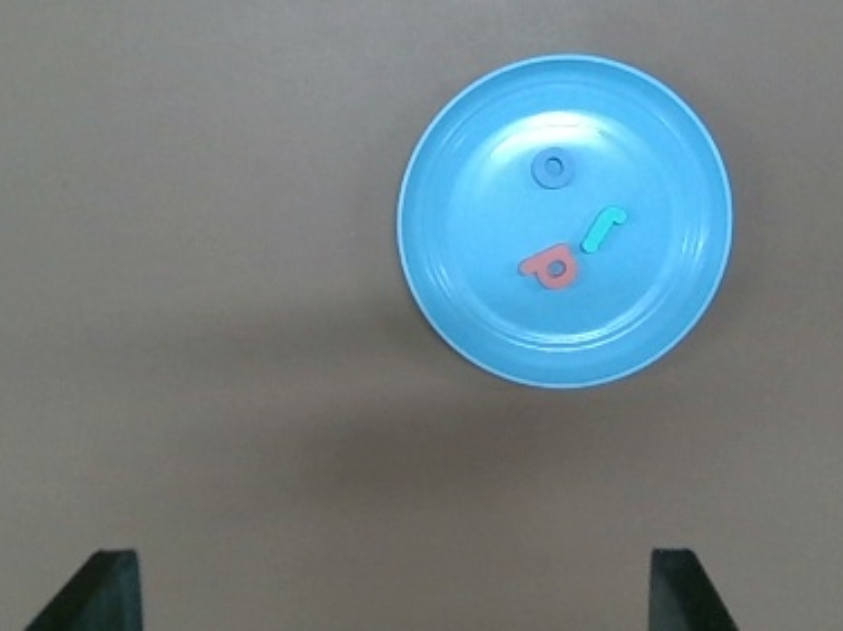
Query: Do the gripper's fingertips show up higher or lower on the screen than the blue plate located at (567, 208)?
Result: lower
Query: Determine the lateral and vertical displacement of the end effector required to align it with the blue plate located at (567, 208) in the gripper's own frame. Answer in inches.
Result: 3.1 to the right, 2.0 up
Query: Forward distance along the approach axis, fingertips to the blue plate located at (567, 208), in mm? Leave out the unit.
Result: 368
